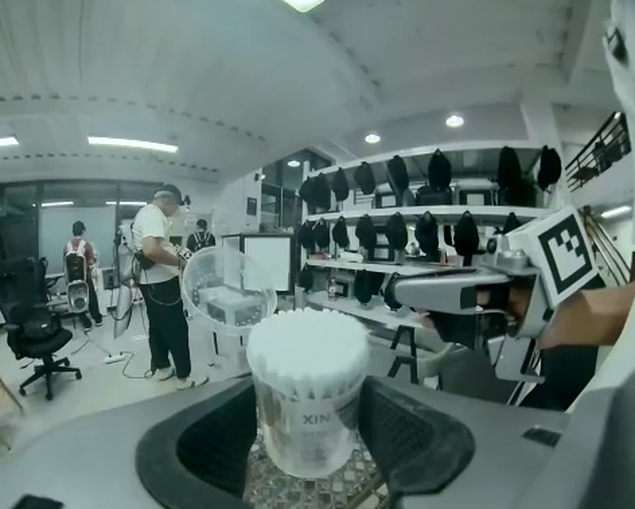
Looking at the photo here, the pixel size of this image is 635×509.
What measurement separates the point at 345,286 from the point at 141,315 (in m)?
3.33

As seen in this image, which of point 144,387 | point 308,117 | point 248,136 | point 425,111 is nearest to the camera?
point 144,387

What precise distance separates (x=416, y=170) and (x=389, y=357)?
4.992 ft

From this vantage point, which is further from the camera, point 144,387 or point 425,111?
point 425,111

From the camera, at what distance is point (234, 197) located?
4.84 meters

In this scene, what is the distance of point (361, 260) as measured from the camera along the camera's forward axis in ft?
5.56

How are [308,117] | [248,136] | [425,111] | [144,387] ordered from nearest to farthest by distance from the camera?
[144,387]
[425,111]
[308,117]
[248,136]

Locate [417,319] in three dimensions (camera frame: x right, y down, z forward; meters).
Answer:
(0.760, 0.474, 1.401)

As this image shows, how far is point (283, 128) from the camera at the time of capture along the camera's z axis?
282.6 centimetres

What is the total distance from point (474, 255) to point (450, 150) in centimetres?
73.2

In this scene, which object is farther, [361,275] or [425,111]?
[425,111]

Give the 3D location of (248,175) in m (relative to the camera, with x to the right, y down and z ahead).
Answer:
(-1.817, -2.142, 5.168)

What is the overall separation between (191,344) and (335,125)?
11.396 feet

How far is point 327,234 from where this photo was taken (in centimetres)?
185.3

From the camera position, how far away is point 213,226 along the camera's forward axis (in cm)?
436.7

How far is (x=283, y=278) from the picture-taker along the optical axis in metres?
1.45

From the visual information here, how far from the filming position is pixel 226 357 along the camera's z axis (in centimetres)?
186.5

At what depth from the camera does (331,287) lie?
1.91m

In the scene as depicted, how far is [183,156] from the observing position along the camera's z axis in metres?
3.38

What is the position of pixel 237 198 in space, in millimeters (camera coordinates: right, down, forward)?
(-2002, -1452, 4906)

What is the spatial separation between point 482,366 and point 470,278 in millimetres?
902

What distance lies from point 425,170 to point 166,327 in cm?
248.6

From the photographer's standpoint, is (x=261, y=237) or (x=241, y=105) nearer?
(x=261, y=237)
